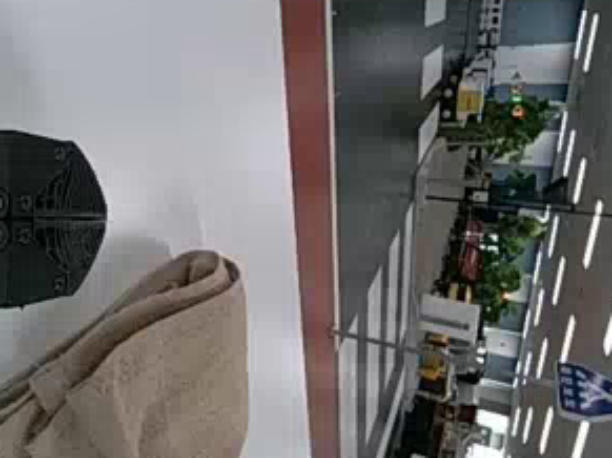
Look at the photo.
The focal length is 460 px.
What's the z-distance of pixel <402, 318> from the camera? That's 7.05 m.
What's the z-distance of pixel <417, 236> from the camera? That's 7.39 m.
What's the z-distance of pixel <451, 97> from the camera? That's 8.56 m.
What's the z-distance of pixel <324, 398> from the camera? That's 3.81 m.
What's the z-distance of pixel <369, 82> from the camera? That's 3.96 m.
What's the z-distance of pixel <392, 230> from the camera? That's 5.70 m.
From the viewpoint of this shot, is pixel <531, 87> under 19 m away? yes
